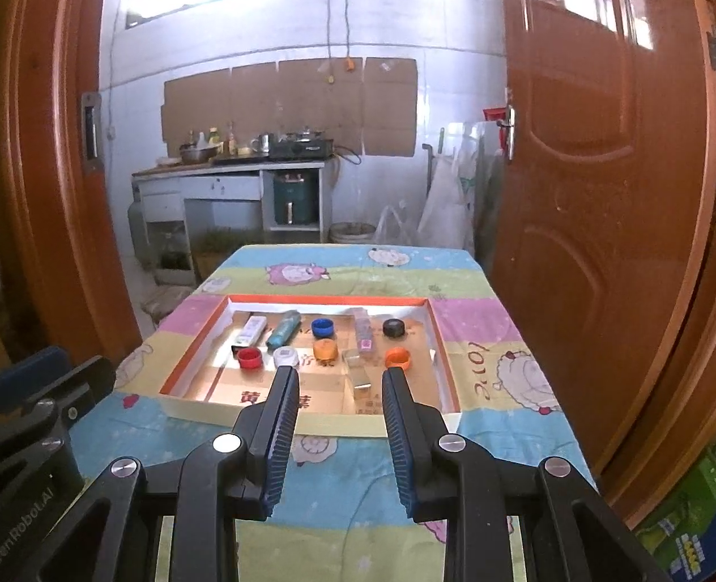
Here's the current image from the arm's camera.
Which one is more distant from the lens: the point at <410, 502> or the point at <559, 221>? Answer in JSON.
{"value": "point at <559, 221>"}
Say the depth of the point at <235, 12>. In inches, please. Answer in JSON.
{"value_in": 67.4}
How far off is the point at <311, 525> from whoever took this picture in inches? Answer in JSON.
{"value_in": 8.9}
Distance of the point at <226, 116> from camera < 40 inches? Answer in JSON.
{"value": false}
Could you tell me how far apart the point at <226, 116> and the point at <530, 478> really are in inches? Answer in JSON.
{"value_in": 98.7}
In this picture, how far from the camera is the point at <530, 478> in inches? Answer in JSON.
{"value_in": 2.7}
